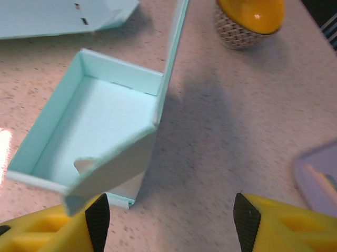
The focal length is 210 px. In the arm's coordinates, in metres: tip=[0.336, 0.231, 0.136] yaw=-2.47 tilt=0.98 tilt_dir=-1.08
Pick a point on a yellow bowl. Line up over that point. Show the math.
Yellow bowl: at (250, 16)
Going straight down, the gripper lands at: (138, 222)
Offset right in the picture ≈ 0.162 m
Offset up in the picture ≈ 0.318 m
Picture right, in the arm's axes = (cos(yaw), sin(yaw)) = (cos(-2.47), sin(-2.47)) = (-0.783, -0.622)
Picture up, in the arm's axes = (-sin(yaw), cos(yaw)) = (0.622, -0.783)
Move = offset right · picture right + offset up · picture up = 0.162 · (-0.783, -0.622) + 0.318 · (0.622, -0.783) = (0.071, -0.350) m
Target = tip + move = (0.336, 0.231) + (0.071, -0.350) = (0.407, -0.119) m
Distance to move = √(0.071² + (-0.350)²) = 0.357 m
Already lined up (within 0.02 m)? 0.357 ≥ 0.02, so no
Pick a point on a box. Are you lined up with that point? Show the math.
Box: at (100, 121)
Going straight down, the gripper lands at: (138, 222)
Offset right in the picture ≈ -0.052 m
Offset up in the picture ≈ 0.108 m
Picture right, in the arm's axes = (cos(yaw), sin(yaw)) = (cos(-2.47), sin(-2.47)) = (-0.783, -0.622)
Picture up, in the arm's axes = (-sin(yaw), cos(yaw)) = (0.622, -0.783)
Move = offset right · picture right + offset up · picture up = -0.052 · (-0.783, -0.622) + 0.108 · (0.622, -0.783) = (0.108, -0.052) m
Target = tip + move = (0.336, 0.231) + (0.108, -0.052) = (0.444, 0.179) m
Distance to move = √(0.108² + (-0.052)²) = 0.120 m
Lined up (within 0.02 m)? 0.120 ≥ 0.02, so no
